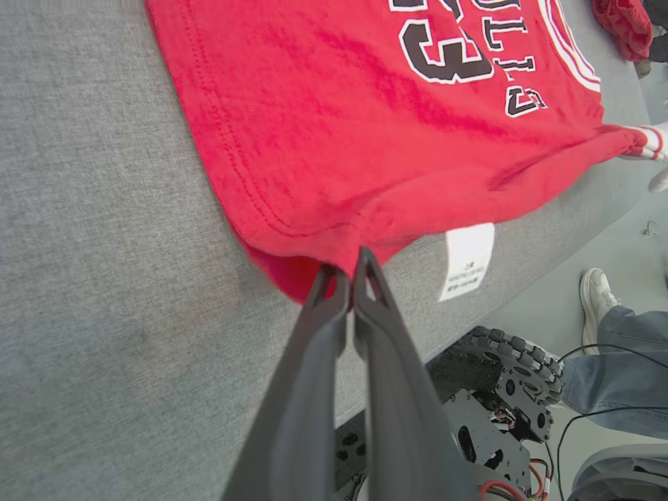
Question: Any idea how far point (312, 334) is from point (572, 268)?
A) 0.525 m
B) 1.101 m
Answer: B)

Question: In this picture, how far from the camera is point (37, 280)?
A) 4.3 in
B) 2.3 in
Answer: A)

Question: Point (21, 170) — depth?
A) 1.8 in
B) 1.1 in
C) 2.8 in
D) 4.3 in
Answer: D)

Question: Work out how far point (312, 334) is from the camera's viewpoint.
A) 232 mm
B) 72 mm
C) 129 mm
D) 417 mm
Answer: B)

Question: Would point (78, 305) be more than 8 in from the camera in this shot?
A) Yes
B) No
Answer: B)

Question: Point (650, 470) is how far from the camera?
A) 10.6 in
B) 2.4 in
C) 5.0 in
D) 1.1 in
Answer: A)

